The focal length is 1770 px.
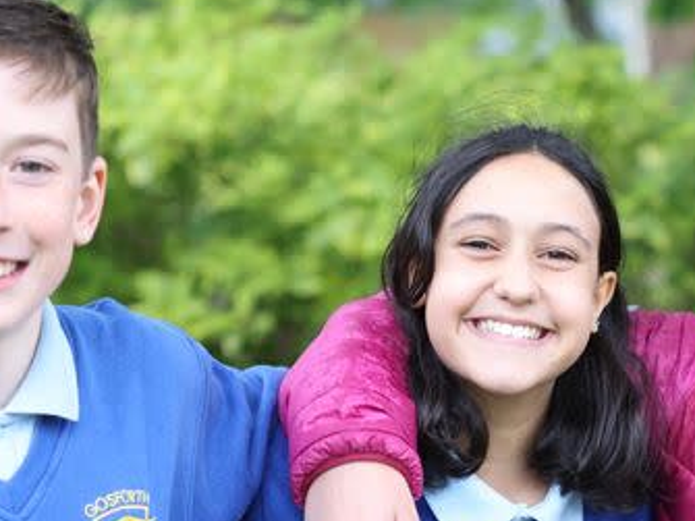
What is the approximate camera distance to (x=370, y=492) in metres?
2.07

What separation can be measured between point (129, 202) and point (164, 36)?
0.66 metres

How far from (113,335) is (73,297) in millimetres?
1926

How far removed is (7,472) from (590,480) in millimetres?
746

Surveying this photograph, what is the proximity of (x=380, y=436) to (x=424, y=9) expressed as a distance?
20894 mm

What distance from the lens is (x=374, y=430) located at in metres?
2.12

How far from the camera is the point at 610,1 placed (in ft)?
84.9

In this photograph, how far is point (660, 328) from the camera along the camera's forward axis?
250 centimetres

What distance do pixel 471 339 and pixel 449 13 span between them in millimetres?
21217

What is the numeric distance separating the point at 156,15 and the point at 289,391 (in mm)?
2781

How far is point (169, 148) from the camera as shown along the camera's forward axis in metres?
4.02

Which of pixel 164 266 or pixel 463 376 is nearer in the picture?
pixel 463 376

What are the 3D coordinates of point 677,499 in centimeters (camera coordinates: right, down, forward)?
(44, 32, 233)

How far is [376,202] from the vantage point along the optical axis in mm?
3873

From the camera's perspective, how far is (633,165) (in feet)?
14.3

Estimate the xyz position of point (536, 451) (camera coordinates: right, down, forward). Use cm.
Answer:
(25, 25, 232)

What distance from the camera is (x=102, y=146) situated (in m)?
4.06

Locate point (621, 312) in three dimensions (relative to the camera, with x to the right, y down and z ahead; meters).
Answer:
(0.39, 0.07, 2.47)

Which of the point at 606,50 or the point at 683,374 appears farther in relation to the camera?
the point at 606,50

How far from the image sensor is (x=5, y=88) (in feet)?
6.59
